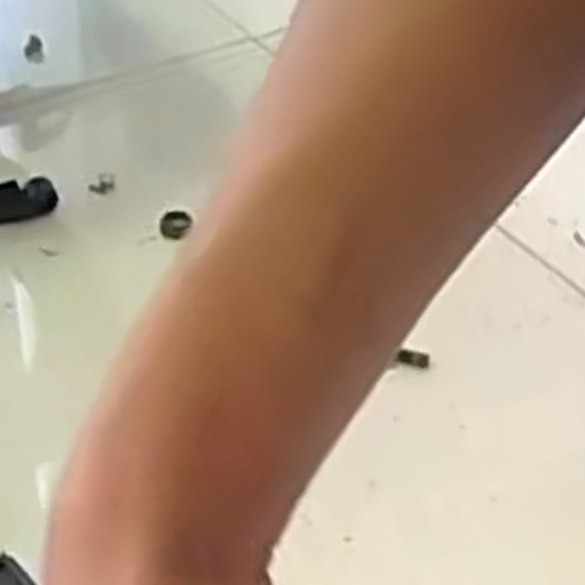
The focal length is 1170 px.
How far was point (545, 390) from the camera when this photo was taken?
0.621 meters

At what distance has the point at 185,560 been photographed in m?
0.227

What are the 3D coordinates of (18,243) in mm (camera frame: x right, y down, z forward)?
(-158, -28, 676)

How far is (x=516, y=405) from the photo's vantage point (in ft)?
2.000

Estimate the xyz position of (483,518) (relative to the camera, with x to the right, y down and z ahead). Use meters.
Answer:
(0.092, 0.109, 0.561)

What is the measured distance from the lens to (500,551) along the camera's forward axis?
1.800 ft

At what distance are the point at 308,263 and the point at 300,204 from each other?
0.040 feet

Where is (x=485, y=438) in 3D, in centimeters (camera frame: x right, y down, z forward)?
(9.8, 7.4, 59.4)

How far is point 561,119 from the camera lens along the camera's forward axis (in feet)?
0.938

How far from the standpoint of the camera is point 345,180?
0.809 ft

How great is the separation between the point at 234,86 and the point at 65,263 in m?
0.313

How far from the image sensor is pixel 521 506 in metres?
0.569

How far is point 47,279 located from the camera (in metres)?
0.657

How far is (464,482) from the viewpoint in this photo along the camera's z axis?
57.2 cm
